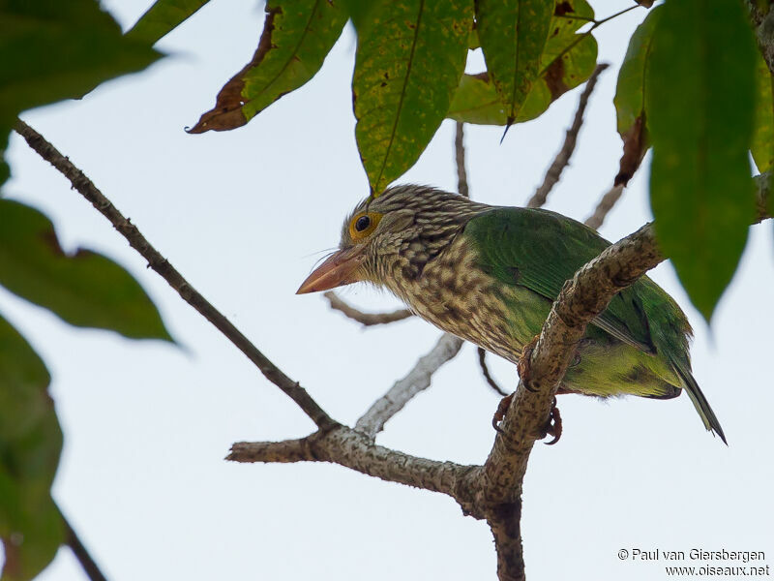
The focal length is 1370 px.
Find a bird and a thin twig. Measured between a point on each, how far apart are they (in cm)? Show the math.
Bird: pixel (512, 287), depth ≈ 76.8 cm
Thin twig: pixel (171, 274), depth ≈ 65.2 cm
Gap in the image plane ≈ 17.3 cm
Depth gap = 76.8 − 65.2 = 11.6 cm
Distance = √(gap in the image plane² + depth gap²) = √(17.3² + 11.6²) = 20.8 cm
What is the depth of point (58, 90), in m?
0.365
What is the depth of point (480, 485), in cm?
67.1
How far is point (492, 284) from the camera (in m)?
0.774
